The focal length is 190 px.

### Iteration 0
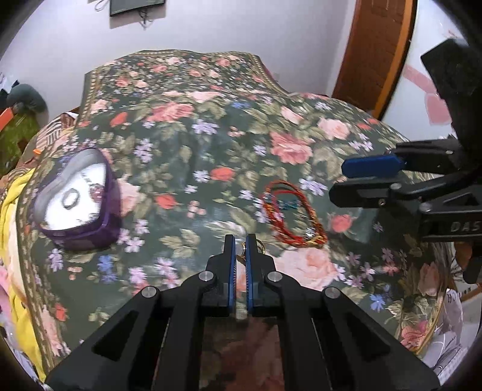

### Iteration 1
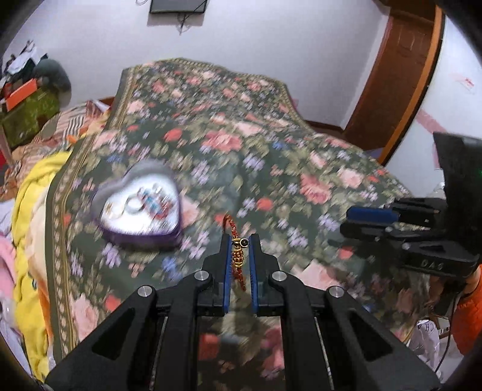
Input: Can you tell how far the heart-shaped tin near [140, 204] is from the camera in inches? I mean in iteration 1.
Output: 6.5 inches.
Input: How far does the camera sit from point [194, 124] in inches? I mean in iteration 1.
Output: 11.1 inches.
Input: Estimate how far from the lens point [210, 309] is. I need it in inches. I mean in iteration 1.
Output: 2.6 inches.
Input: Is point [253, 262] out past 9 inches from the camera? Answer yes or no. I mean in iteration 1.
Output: No.
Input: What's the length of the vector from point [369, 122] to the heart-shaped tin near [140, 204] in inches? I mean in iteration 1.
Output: 89.2 inches.
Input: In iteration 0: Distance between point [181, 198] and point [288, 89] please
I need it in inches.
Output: 80.8 inches.
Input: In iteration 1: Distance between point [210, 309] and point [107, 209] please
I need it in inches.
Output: 6.1 inches.
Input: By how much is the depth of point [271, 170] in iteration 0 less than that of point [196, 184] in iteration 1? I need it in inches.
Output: 1.3 inches.
